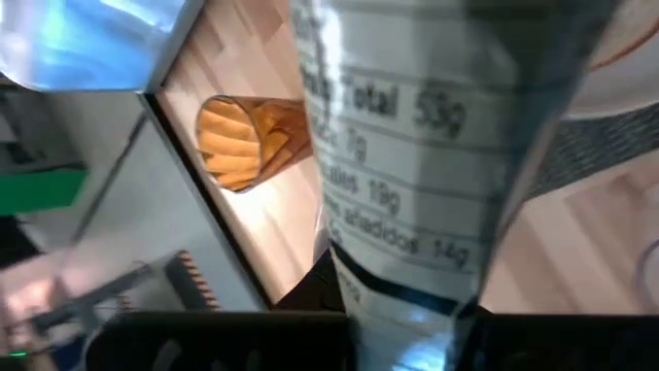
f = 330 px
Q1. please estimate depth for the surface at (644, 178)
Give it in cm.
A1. 23.5 cm, roughly.

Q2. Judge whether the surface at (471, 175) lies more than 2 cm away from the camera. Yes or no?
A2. yes

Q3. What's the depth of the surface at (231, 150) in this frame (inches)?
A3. 13.5 in, roughly.

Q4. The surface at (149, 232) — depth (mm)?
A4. It's roughly 2738 mm from the lens.

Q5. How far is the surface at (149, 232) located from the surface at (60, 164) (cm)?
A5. My estimate is 117.2 cm.

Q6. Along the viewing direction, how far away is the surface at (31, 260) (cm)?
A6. 362.8 cm, roughly.

